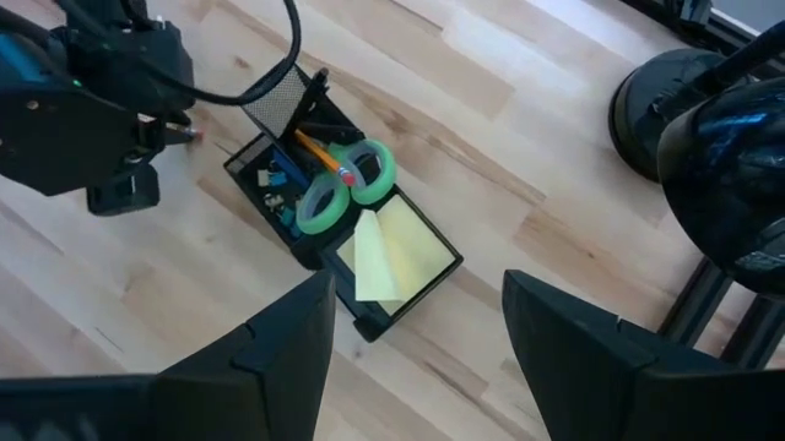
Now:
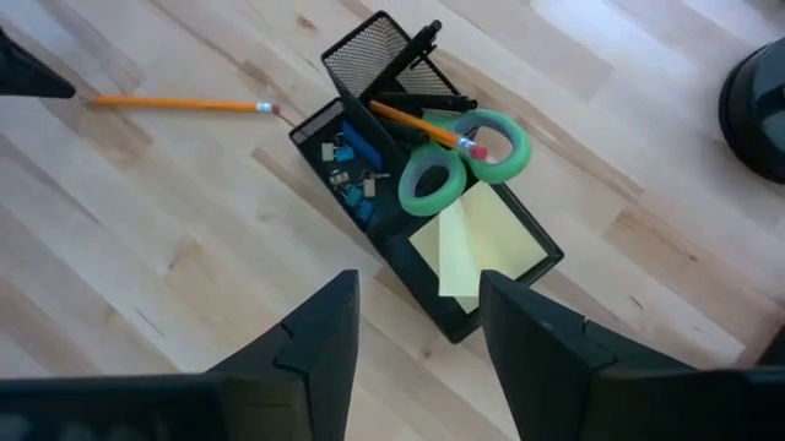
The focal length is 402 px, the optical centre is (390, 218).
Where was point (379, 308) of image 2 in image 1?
hidden
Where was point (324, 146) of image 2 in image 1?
[260, 172]
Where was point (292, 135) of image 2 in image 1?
[227, 165]
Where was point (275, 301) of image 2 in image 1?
[221, 314]
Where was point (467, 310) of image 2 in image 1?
[390, 312]
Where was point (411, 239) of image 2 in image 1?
[338, 251]
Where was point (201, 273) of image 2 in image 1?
[155, 293]
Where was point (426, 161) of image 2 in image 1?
[322, 186]
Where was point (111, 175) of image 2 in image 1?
[71, 209]
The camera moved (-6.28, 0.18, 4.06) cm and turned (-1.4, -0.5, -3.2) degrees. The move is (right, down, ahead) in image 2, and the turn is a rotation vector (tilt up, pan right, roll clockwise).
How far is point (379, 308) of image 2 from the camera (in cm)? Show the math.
Match in image 1: hidden, so can't triangulate
Estimated depth ≈ 33.3 cm
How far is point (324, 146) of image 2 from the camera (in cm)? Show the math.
Match in image 1: (260, 172)
Lens distortion: small
With the camera's turn undone = (260, 172) rotated by (1.4, 0.5, 3.2) degrees = (266, 155)
Disparity in x = 266 - 324 = -58 px
Pixels from centre = 266 - 390 = -124 px
Depth = (focal length · move right - pixels from centre · move ahead) / disparity = (402 · (-6.28) - (-124) · 4.06) / (-58) = (-2524.56 - (-503.44)) / (-58) = -2021.12 / (-58) = 34.8 cm
